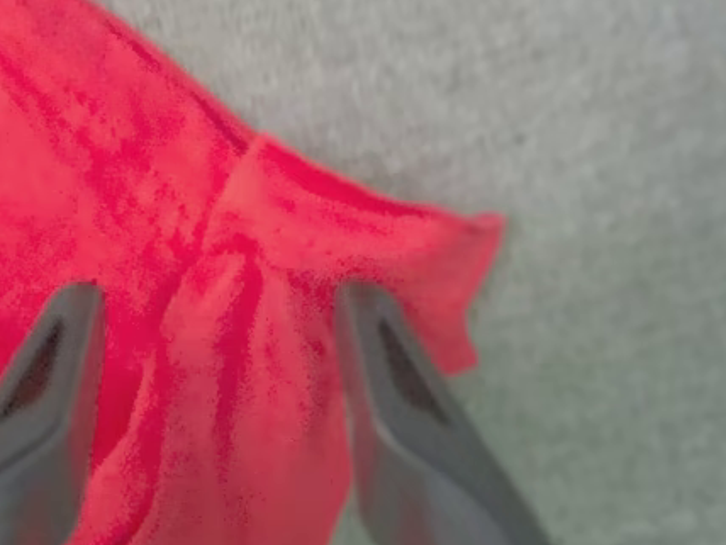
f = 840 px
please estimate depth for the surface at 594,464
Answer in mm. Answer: Around 123 millimetres.
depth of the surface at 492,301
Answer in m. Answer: Around 0.122 metres.
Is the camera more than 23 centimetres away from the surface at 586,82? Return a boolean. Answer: False
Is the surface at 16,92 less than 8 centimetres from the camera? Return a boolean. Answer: False
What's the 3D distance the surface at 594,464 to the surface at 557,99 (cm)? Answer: Around 5.1 centimetres.
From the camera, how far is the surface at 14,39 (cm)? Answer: Around 12.7 centimetres.
